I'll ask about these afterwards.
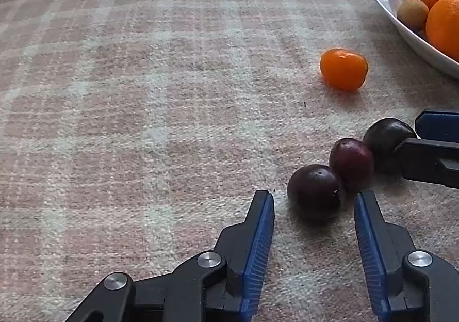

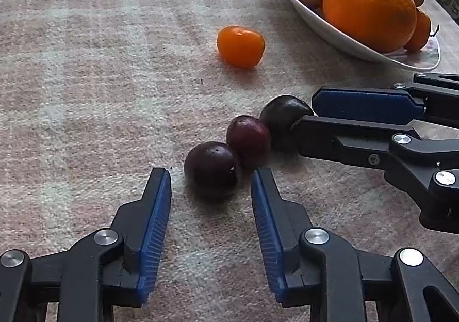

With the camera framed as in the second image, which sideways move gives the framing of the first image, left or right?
left
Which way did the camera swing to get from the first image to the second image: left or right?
right
